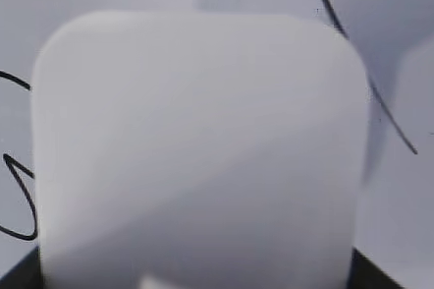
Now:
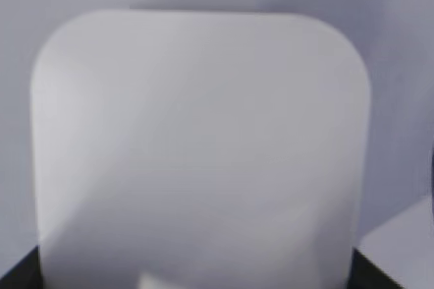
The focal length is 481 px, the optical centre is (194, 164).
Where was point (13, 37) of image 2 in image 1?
out of view
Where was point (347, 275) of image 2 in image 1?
on the gripper
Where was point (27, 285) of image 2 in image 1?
on the gripper
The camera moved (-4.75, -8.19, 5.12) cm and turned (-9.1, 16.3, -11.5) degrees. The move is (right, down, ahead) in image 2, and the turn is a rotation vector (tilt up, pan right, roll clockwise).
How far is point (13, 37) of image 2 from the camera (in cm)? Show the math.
Same point in image 1: out of view, so can't triangulate
Estimated depth ≈ 10.4 cm
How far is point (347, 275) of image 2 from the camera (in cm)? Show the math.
Same point in image 1: it moves with the camera, so can't triangulate
Estimated depth ≈ 9.6 cm
